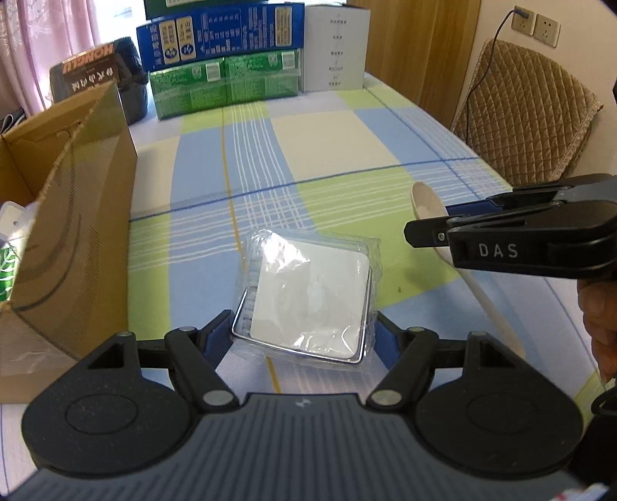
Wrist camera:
camera distance: point (384, 267) less than point (317, 151)? Return a boolean. -> true
camera distance: point (138, 147) less than point (123, 275)? Return a boolean. -> false
camera distance: point (122, 175) less than point (210, 302)? Return a boolean. -> false
If you stretched a string from point (173, 136) straight to point (123, 275), how long would it be? Measure in inches. -> I get 10.5 inches.
Please compute the straight-line distance between point (210, 302) and point (122, 175). Measure in inches. -> Just about 7.4 inches.
